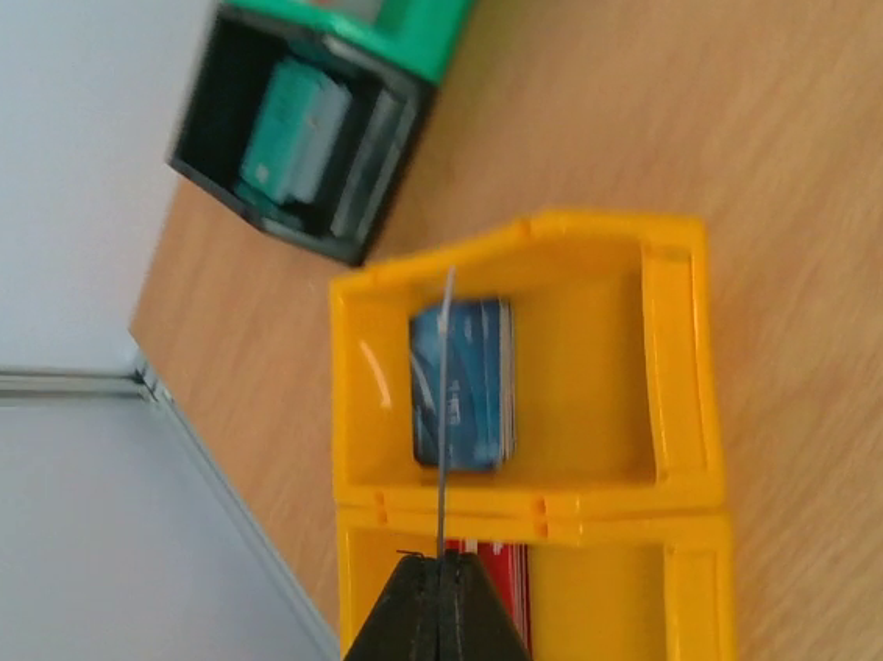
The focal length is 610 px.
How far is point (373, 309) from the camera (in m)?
0.330
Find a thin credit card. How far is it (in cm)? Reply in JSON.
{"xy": [456, 423], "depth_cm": 32.5}
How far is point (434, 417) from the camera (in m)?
0.332
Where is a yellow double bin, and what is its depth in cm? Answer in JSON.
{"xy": [677, 392], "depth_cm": 24.1}
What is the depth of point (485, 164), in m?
0.353
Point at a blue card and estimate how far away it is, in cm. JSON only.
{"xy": [471, 382], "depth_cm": 32.0}
